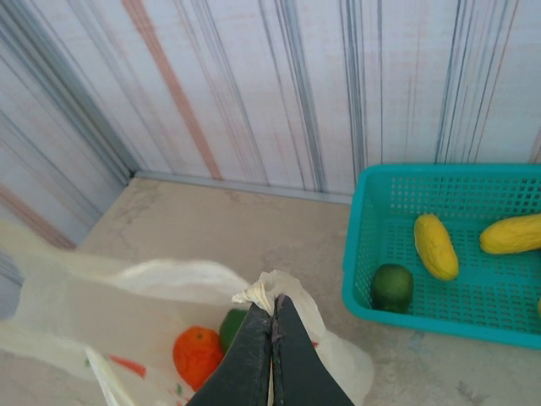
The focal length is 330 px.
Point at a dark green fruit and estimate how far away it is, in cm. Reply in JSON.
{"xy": [391, 292], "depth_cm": 45.5}
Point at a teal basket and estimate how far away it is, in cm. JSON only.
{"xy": [489, 304], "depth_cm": 46.3}
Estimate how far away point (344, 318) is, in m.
0.506
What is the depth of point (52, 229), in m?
0.784
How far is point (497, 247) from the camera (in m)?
0.484
